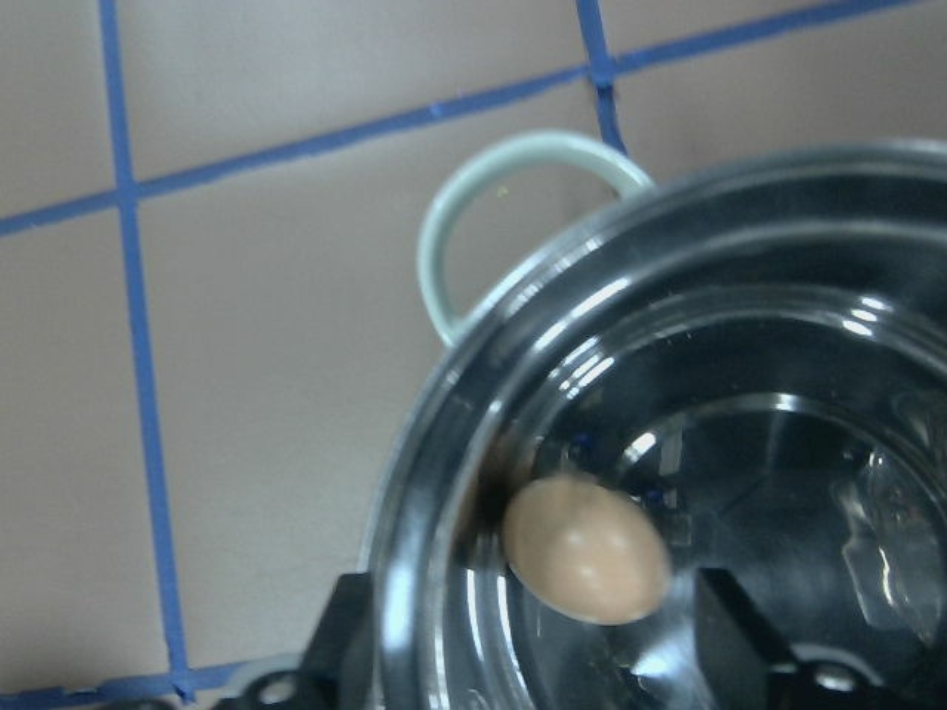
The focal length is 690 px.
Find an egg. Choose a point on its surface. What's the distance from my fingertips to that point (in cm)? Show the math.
Where the fingertips would meet: at (530, 603), depth ≈ 16.0 cm
Egg: at (583, 548), depth ≈ 22.5 cm
Forward = object depth - fingertip depth = 22.5 - 16.0 = 6.5 cm
Right of the fingertips ≈ 2.2 cm
Down from the fingertips ≈ 0.5 cm
Straight-line distance = √(forward² + right² + down²) = √(6.5² + 2.2² + 0.5²) = 6.9 cm
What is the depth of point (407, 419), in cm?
17.6
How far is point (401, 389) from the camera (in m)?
0.317
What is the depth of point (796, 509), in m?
0.247
